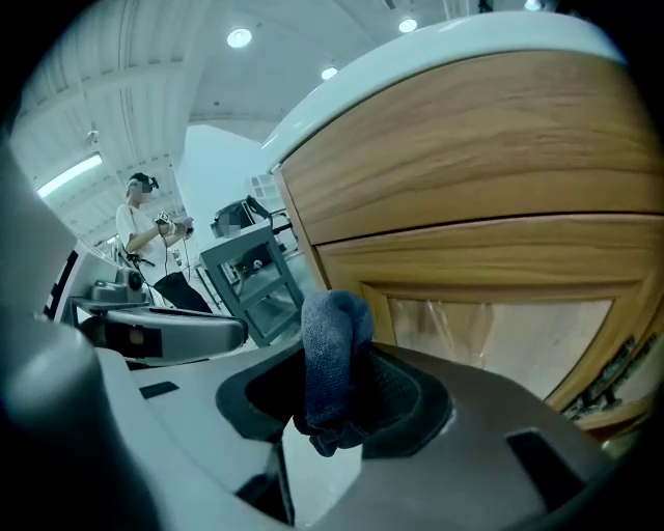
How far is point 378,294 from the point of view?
11.5cm

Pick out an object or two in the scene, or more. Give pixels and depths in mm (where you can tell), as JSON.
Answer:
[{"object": "cabinet door panel", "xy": [499, 333]}, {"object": "dark blue cloth", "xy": [333, 353], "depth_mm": 81}]

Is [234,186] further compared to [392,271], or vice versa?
[234,186]

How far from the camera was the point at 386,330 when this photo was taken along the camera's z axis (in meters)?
0.129

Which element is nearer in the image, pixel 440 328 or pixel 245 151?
pixel 440 328

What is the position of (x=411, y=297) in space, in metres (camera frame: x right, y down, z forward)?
(0.054, 0.022, 0.101)

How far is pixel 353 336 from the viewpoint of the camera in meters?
0.092

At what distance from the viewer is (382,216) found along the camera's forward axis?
83 millimetres

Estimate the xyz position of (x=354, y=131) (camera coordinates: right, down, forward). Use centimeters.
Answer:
(1.1, -7.0, 6.7)

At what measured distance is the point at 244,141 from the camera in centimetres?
298.8

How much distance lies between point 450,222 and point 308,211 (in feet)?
0.300

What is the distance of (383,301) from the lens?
11.7 centimetres

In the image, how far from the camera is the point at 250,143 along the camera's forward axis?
10.214ft

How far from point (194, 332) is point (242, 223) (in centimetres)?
238.4

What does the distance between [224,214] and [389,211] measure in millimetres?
2570

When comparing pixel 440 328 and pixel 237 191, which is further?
pixel 237 191

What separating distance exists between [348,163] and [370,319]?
3.81 inches

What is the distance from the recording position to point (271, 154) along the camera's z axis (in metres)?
0.106
